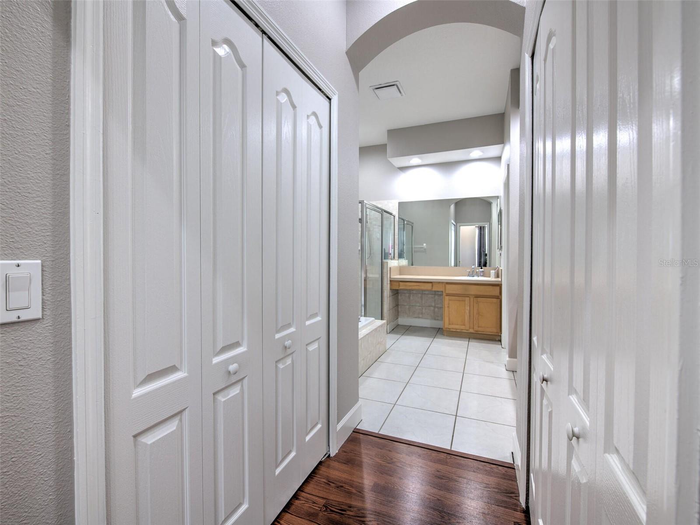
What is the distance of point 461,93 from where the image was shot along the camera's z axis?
338 cm

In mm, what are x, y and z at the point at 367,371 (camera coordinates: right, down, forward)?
(180, 1108, 3213)

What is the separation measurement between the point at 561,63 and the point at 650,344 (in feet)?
2.76

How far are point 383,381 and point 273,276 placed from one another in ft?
6.55

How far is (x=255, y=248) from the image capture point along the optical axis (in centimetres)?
126

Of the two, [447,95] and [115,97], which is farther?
[447,95]

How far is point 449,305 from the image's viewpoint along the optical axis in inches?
171

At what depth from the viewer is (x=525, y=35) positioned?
5.01ft

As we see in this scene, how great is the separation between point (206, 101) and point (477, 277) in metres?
4.32

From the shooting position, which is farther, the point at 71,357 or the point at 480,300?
the point at 480,300

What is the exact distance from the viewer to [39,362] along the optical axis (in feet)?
2.09

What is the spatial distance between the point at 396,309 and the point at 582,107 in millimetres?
4464

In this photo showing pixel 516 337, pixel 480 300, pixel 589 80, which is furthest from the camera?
pixel 480 300

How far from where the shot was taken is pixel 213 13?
1032mm

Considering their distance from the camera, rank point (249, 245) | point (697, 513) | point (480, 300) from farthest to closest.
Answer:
point (480, 300), point (249, 245), point (697, 513)

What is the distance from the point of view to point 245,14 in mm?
1194

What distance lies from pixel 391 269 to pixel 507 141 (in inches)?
88.1

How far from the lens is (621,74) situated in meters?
0.47

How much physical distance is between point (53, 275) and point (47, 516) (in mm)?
496

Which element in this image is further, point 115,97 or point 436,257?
point 436,257

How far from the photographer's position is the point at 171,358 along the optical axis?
910mm

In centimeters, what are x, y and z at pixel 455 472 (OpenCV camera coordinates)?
(57, 114, 172)

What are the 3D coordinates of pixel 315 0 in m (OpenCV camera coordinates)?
(-0.18, -1.36, 1.64)
